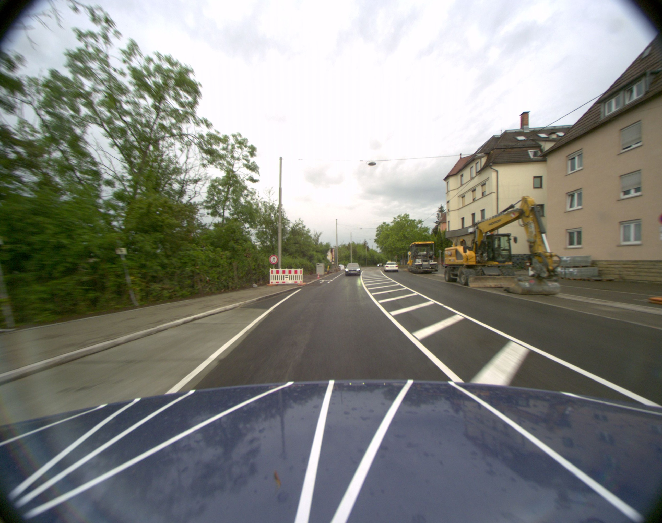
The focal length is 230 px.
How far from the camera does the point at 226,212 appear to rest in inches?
669

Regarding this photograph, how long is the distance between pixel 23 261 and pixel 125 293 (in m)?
2.53

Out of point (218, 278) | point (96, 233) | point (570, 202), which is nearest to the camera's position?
point (96, 233)

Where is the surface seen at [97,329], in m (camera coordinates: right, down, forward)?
(-5.80, 1.61, 5.75)

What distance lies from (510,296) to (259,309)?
36.6ft

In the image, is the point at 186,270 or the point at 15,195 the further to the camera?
the point at 186,270

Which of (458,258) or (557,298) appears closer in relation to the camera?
(557,298)

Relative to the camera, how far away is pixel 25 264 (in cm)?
675

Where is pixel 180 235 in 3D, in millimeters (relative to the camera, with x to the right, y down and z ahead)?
(-6537, -1254, 10045)

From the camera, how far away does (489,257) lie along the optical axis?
14.2 metres

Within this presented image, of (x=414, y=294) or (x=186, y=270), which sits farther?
(x=414, y=294)

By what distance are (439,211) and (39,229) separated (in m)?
86.2

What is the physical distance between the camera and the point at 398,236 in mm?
58694

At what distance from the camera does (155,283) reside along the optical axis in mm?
8372

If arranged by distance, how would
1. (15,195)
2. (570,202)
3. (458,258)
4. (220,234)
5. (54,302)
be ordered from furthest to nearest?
(570,202)
(458,258)
(220,234)
(54,302)
(15,195)

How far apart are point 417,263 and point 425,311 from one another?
2123cm

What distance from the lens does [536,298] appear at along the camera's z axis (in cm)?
998

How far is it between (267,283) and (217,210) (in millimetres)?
6759

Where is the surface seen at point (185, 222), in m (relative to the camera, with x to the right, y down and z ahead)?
(-6.01, -1.72, 9.49)

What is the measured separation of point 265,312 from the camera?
26.0ft

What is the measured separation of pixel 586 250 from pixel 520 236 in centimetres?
1127

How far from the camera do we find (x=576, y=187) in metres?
16.8

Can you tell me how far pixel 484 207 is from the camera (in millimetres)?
28650
